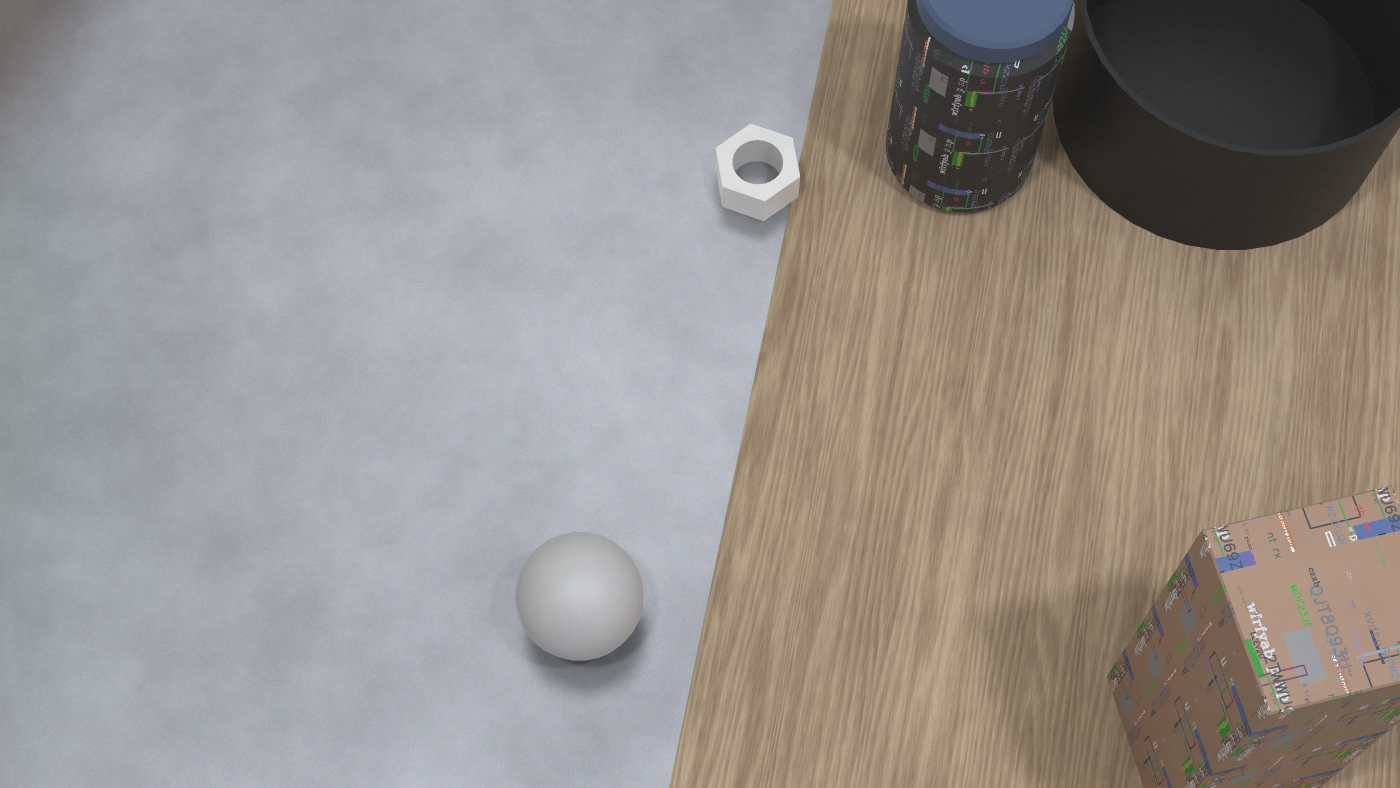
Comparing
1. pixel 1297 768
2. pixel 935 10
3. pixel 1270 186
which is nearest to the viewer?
pixel 1297 768

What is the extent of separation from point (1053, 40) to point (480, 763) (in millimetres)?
405

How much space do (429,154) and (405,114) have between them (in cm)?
2.7

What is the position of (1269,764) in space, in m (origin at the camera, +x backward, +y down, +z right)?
(-0.802, 0.146, 0.224)

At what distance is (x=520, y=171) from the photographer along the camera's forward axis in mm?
1021

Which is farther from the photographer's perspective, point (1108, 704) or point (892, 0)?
point (892, 0)

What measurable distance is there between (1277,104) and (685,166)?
301 millimetres

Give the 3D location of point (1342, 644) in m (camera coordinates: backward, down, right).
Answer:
(-0.720, 0.089, 0.227)

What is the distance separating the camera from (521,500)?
0.950 meters

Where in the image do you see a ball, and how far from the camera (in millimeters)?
(579, 596), 873 millimeters

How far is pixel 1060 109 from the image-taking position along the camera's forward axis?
1.016 metres

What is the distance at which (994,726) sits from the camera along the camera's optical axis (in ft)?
2.970

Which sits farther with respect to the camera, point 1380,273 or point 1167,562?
point 1380,273

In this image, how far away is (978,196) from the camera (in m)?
0.990

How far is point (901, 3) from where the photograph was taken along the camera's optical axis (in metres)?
1.061

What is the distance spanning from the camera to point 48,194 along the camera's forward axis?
101.6 centimetres

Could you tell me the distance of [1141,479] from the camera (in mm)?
953

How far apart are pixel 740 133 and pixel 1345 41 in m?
0.318
